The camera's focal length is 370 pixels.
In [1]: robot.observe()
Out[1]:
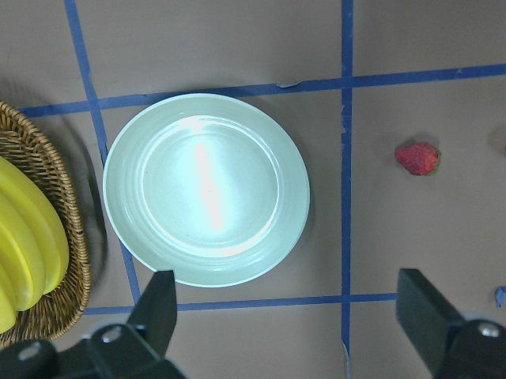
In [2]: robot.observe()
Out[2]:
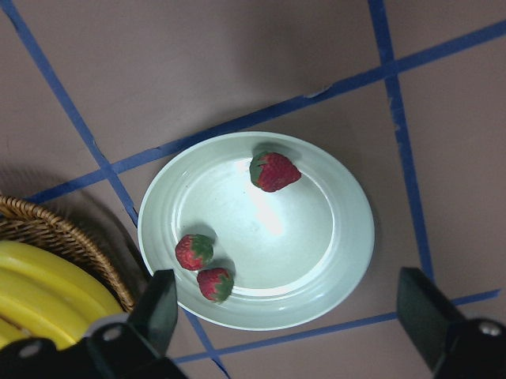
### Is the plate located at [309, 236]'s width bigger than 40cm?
No.

